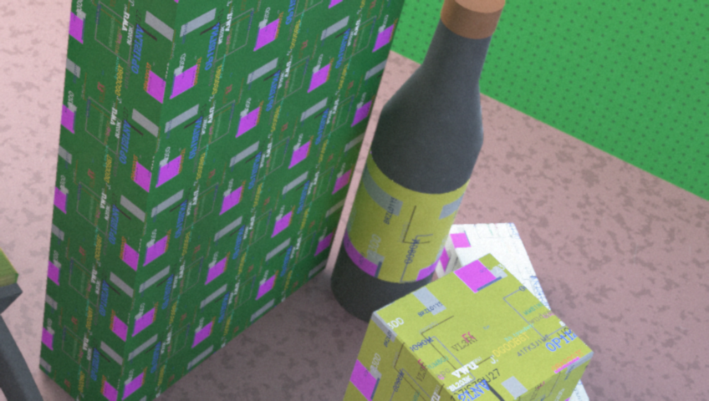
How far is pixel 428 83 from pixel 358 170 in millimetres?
211

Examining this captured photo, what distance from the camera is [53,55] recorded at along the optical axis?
37.84 inches

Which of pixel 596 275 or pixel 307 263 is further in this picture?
pixel 596 275

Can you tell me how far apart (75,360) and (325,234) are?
0.175 m

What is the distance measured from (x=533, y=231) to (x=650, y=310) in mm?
93

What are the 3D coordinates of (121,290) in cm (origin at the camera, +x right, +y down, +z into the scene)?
(-11.4, 4.4, 68.0)

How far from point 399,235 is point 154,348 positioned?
15.6 centimetres

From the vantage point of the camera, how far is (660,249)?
95.3 cm

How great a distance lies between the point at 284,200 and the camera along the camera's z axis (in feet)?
2.482

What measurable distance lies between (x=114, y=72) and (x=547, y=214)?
430 mm

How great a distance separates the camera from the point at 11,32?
3.177 ft

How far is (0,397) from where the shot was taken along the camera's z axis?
0.755m

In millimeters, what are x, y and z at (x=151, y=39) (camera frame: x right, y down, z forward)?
(-84, -67, 574)

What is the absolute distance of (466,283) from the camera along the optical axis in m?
0.614

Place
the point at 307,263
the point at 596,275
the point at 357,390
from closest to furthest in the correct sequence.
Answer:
1. the point at 357,390
2. the point at 307,263
3. the point at 596,275

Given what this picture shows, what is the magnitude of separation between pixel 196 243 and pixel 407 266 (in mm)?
161

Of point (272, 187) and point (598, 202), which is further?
point (598, 202)

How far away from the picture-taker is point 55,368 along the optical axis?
760mm

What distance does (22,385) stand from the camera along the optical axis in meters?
0.610

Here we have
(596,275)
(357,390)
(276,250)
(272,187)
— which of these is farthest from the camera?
(596,275)

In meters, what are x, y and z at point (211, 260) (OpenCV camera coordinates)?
(-0.075, 0.031, 0.725)

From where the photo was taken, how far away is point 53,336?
745 millimetres
